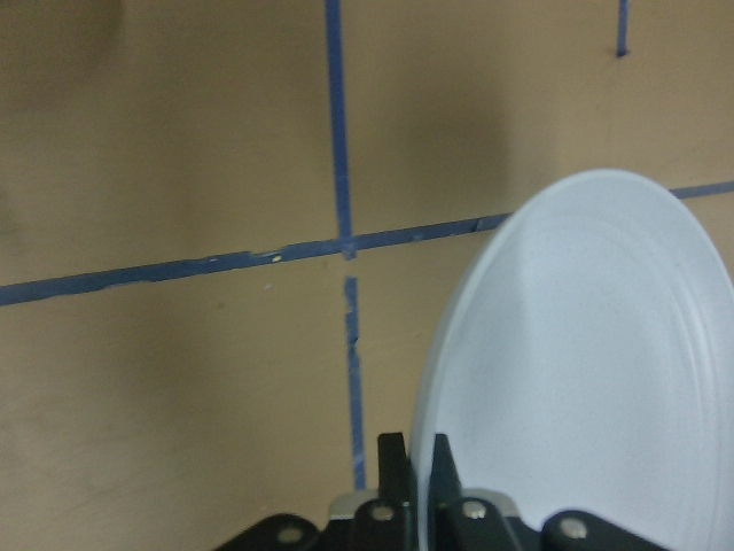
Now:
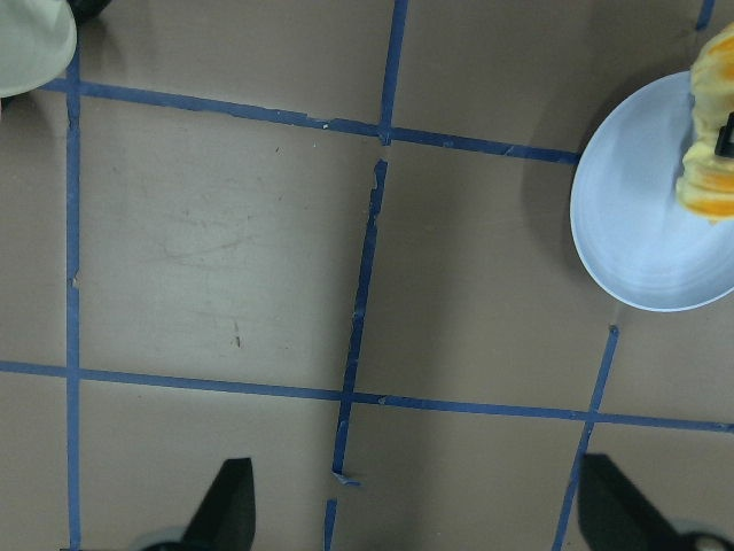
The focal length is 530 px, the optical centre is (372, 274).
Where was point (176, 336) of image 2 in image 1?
out of view
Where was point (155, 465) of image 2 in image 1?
out of view
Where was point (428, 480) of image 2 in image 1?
out of view
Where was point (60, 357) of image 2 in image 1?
out of view
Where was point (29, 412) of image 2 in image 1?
out of view
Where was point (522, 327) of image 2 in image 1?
hidden
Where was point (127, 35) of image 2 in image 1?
out of view
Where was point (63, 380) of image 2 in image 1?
out of view
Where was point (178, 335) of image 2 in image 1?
out of view
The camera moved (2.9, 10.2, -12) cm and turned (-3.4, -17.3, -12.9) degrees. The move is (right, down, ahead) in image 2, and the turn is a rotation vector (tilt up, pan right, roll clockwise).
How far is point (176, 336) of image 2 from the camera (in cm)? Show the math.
Same point in image 1: out of view, so can't triangulate
Depth by eye ≈ 46.4 cm
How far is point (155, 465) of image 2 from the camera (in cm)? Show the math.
Same point in image 1: out of view, so can't triangulate
Depth by eye ≈ 49.7 cm
